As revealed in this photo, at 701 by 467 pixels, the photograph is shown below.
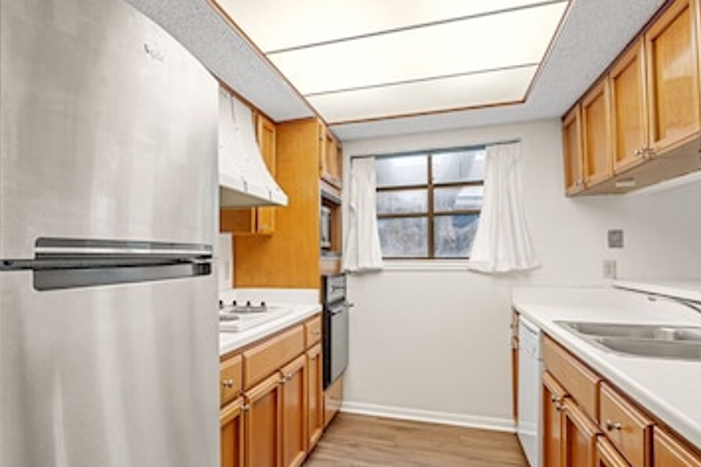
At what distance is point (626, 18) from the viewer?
223cm

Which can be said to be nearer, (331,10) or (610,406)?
(610,406)

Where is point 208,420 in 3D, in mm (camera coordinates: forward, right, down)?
(1174, -359, 467)

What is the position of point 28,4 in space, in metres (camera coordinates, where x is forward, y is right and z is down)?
(0.69, -0.49, -0.35)

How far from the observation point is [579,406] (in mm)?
1841

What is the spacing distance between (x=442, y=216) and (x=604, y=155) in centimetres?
128

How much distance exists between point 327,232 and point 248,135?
1.00 m

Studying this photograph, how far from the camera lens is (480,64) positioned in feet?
8.65

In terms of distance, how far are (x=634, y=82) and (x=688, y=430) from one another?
6.00 ft

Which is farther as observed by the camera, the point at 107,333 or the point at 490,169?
the point at 490,169

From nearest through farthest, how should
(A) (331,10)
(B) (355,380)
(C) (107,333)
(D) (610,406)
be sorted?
(C) (107,333) → (D) (610,406) → (A) (331,10) → (B) (355,380)

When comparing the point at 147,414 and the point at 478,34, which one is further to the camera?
the point at 478,34

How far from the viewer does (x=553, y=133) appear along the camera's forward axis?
3.77 metres

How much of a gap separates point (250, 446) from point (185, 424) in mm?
920

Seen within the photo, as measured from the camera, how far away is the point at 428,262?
389 cm

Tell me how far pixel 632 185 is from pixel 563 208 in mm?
541

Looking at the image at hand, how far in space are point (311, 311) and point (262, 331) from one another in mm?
791

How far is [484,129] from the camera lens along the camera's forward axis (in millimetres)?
3818

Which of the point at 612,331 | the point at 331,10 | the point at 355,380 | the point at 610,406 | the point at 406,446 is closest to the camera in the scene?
the point at 610,406

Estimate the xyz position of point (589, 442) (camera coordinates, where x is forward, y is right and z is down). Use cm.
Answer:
(170, 71, 66)

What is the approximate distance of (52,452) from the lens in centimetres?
70

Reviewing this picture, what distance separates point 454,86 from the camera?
9.61ft

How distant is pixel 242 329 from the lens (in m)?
2.01
